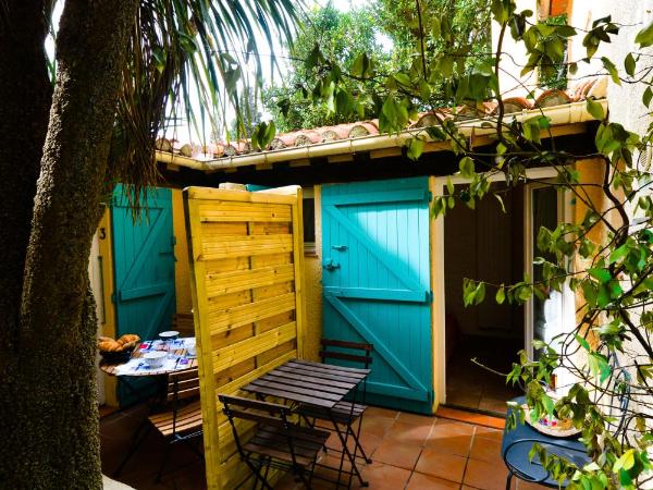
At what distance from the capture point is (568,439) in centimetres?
255

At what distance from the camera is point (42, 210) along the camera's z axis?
35.8 inches

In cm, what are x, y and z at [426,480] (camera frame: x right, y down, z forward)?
(75, 178, 297)

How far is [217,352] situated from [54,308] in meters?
1.68

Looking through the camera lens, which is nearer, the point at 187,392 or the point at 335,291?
the point at 187,392

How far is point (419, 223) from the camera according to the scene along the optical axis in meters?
3.95

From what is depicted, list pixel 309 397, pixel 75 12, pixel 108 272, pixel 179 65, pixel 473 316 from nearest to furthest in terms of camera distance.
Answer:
pixel 75 12
pixel 179 65
pixel 309 397
pixel 108 272
pixel 473 316

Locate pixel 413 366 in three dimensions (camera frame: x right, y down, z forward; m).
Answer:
(0.89, 1.25, 4.06)

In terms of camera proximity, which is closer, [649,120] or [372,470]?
[649,120]

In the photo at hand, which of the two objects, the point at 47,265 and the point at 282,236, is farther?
the point at 282,236

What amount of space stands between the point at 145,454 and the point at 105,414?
3.42ft

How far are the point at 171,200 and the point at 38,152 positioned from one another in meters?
4.01

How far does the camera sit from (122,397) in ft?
14.0

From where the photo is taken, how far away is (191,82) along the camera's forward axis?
166 cm

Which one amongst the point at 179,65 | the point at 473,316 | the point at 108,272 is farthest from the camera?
the point at 473,316

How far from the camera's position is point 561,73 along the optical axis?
4.66 meters

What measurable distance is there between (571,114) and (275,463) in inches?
128

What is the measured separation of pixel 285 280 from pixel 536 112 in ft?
7.53

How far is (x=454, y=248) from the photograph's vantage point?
269 inches

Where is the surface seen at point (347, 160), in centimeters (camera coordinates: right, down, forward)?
(22, -88, 412)

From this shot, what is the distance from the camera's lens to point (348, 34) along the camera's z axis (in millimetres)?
10086

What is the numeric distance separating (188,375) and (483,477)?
7.74 ft

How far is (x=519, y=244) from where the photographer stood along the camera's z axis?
6449 mm
